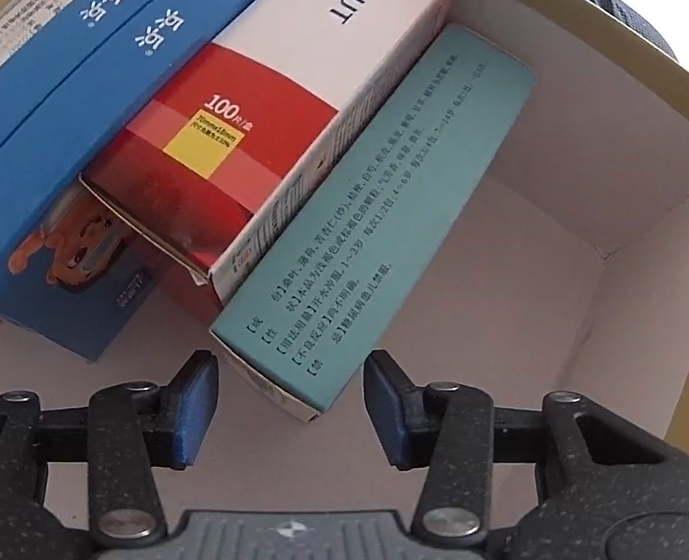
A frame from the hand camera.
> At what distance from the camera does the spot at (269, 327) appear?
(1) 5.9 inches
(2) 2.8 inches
(1) 5.9 inches
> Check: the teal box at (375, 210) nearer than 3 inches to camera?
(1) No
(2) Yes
(1) No
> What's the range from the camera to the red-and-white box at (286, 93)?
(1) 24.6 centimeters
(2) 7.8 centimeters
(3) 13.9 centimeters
(3) 13.9 centimeters
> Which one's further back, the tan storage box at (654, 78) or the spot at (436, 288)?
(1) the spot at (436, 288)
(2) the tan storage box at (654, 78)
(1) the spot at (436, 288)
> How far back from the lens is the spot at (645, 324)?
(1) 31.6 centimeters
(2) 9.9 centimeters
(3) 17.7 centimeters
(3) 17.7 centimeters
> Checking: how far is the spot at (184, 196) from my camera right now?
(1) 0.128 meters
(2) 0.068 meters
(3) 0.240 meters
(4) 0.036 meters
(1) 0.128 meters
